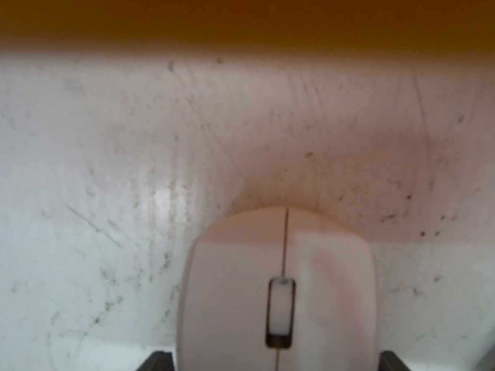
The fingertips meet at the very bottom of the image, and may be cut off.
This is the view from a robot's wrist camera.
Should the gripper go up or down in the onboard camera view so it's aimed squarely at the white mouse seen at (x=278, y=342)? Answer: That's a move up.
